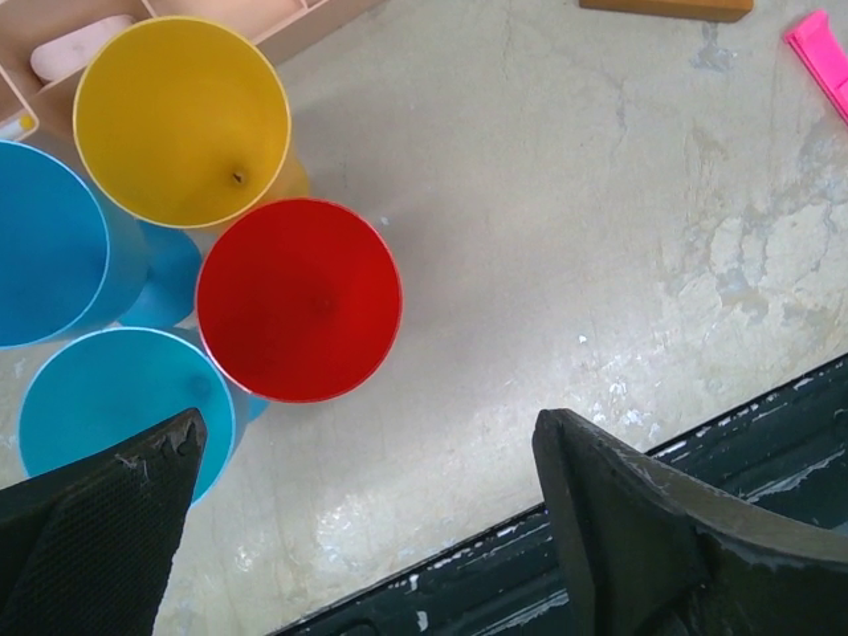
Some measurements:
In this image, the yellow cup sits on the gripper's left.
